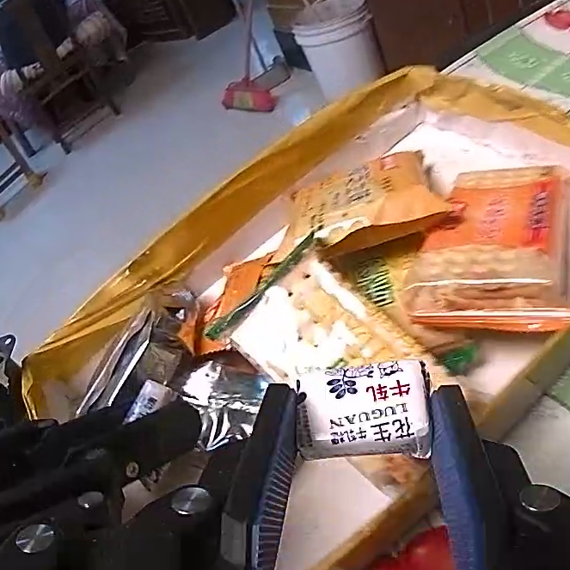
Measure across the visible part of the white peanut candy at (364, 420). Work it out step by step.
True size ≈ 2.1 cm
Edges: (364, 366), (365, 456)
Apparent size = √((365 − 364)² + (456 − 366)²) = 90 px
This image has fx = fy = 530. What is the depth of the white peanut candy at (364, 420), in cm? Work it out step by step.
Distance = focal length × true size / apparent size = 530 × 2.1 / 90 = 12.4 cm
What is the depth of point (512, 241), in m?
0.20
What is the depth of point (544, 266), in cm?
18.6
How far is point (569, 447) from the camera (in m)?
0.18
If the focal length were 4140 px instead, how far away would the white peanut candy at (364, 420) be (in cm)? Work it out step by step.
Distance = focal length × true size / apparent size = 4140 × 2.1 / 90 = 96.6 cm
